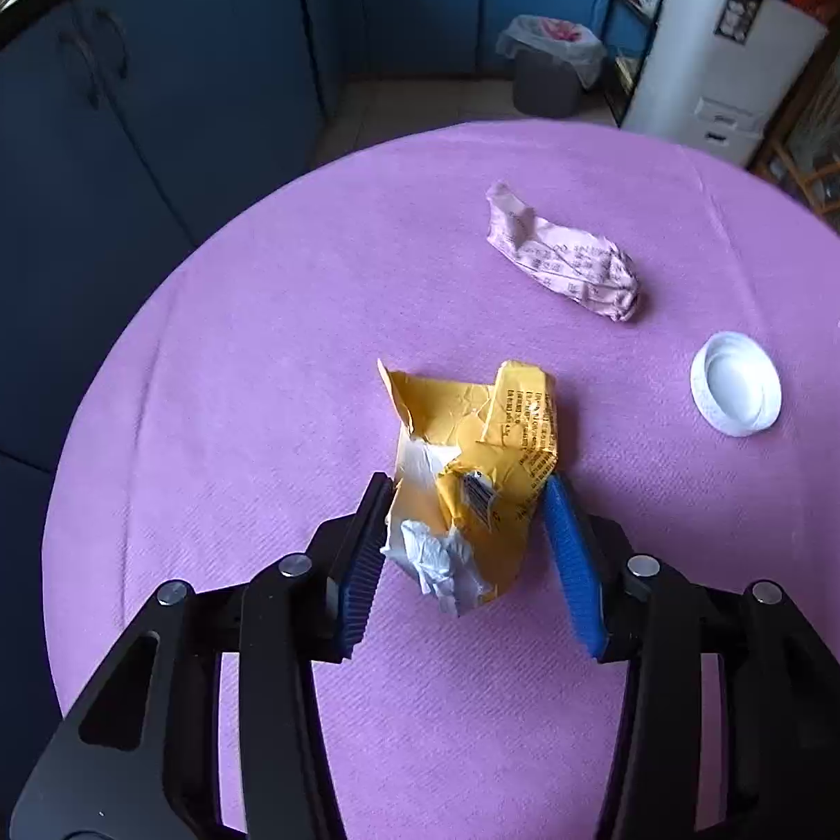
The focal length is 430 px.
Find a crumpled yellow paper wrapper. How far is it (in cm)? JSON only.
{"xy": [474, 467], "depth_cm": 11.2}
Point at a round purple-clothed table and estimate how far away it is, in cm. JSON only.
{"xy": [263, 328], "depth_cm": 14.7}
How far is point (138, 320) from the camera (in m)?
0.148
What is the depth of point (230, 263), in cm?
15.9
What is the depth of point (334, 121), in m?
1.086
